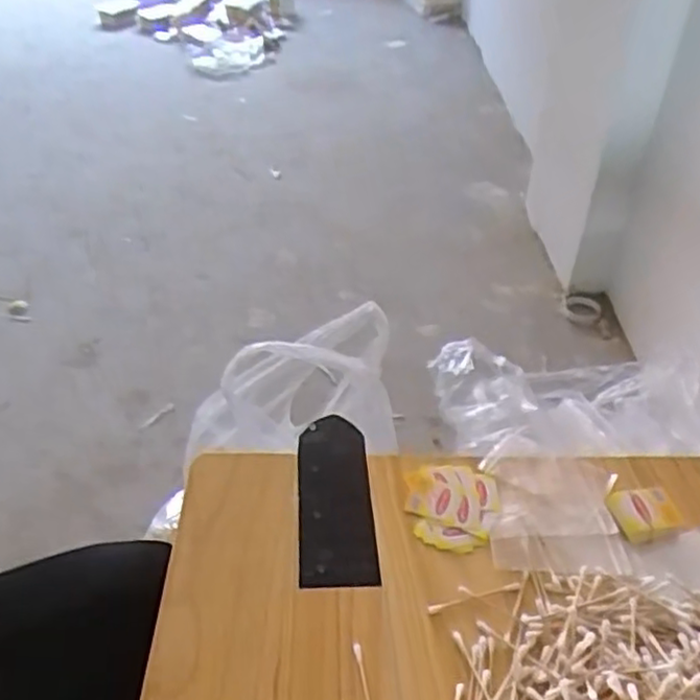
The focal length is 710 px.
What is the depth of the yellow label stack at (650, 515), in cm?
57.3
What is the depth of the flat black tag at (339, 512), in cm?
61.0
